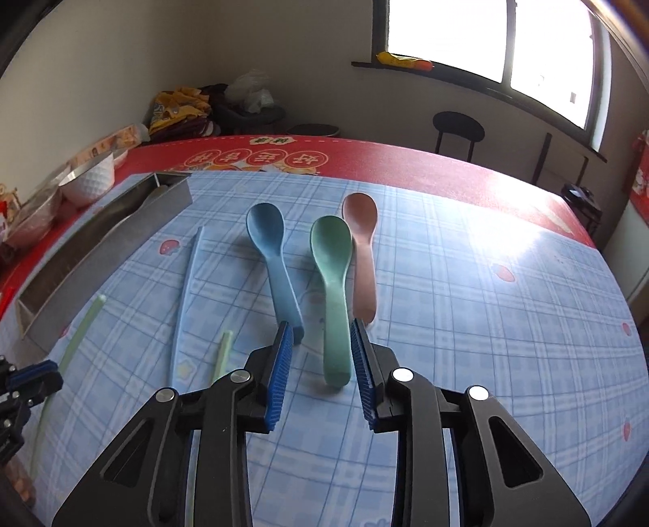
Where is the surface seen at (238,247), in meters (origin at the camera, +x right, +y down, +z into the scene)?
(-0.078, -0.021, 0.230)

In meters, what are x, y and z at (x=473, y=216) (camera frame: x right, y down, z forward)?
(0.200, -0.069, 0.277)

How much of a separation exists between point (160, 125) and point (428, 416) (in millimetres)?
977

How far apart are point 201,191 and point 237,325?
23.7 cm

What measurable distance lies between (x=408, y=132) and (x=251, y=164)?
93.9 cm

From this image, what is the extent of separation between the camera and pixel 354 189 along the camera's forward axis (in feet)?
1.012

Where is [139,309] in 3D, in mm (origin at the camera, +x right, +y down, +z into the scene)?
(-157, 35, 175)

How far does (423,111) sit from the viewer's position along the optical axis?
908 millimetres

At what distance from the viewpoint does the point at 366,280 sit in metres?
0.178

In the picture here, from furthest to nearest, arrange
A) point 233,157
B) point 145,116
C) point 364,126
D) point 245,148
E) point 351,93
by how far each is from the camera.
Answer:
point 364,126 → point 351,93 → point 145,116 → point 245,148 → point 233,157

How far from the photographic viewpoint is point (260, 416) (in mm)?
65

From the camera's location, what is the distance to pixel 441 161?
41.3 centimetres

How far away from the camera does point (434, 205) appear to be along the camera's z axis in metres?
0.290

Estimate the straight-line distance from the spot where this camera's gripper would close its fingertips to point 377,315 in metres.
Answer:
0.063

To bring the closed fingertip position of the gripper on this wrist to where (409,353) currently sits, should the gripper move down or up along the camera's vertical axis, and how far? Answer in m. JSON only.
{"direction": "down", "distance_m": 0.020}

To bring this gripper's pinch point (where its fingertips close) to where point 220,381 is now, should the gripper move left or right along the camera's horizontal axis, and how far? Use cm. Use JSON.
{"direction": "left", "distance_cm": 3.5}

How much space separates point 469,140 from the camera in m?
0.852

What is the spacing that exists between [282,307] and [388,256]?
0.363ft

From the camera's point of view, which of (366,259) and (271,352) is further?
(366,259)

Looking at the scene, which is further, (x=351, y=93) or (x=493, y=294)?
(x=351, y=93)

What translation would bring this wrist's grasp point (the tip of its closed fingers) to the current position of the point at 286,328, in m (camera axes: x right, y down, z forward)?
(-0.017, -0.009, -0.015)

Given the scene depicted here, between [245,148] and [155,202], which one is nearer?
[155,202]

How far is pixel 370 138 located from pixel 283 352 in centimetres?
119.9

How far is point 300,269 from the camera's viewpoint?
0.210 meters

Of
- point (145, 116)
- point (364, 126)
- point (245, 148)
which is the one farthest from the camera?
point (364, 126)

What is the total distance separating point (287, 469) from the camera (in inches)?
4.07

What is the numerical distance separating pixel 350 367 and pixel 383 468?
0.066 metres
